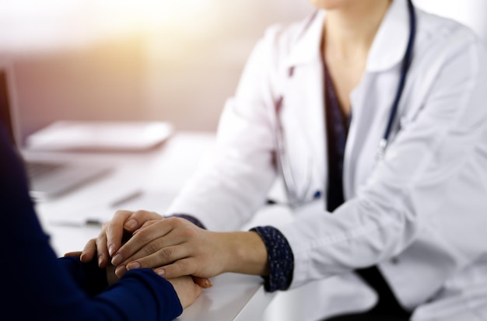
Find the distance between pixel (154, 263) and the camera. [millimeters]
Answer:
Around 1153mm.
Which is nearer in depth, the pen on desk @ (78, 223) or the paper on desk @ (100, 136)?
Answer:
The pen on desk.
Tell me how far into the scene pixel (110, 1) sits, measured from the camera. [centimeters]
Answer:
Around 230.8cm.
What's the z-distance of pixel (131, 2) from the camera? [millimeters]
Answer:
Around 2348mm.
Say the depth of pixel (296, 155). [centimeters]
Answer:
Around 156.7cm.
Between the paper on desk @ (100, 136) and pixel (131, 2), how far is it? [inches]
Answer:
Around 18.9in.
